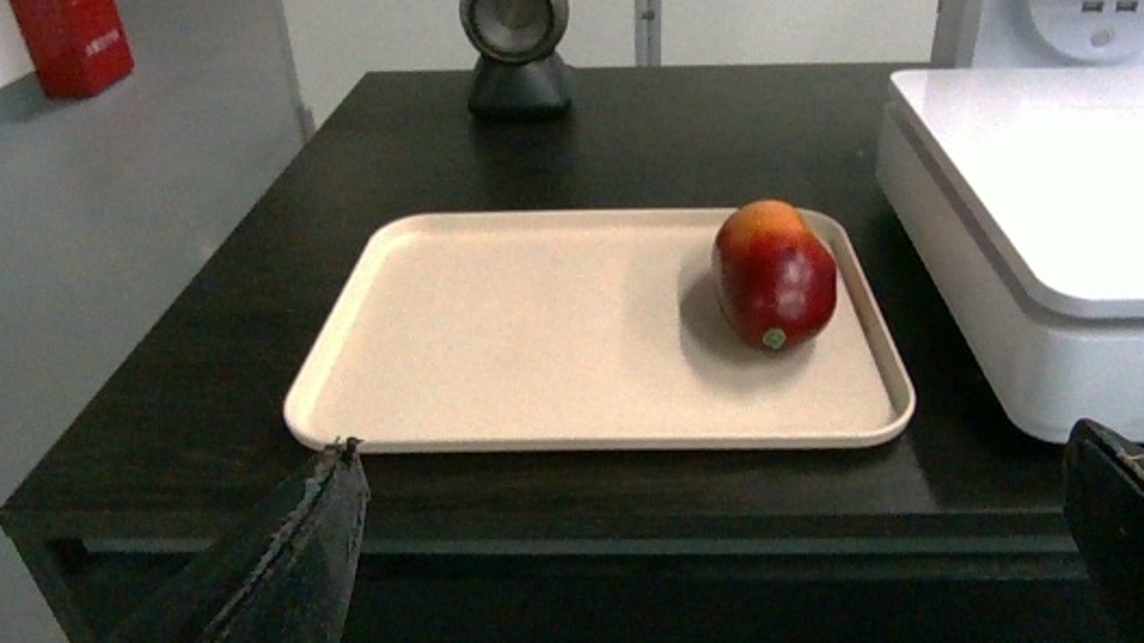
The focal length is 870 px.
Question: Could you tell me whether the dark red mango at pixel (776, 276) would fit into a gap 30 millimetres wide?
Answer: no

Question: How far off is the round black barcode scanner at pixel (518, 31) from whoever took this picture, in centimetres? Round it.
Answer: 74 centimetres

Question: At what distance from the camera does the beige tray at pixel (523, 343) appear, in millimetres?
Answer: 473 millimetres

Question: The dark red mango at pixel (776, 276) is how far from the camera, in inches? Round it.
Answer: 17 inches

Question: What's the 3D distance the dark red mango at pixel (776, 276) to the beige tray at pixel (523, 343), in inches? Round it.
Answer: 6 inches

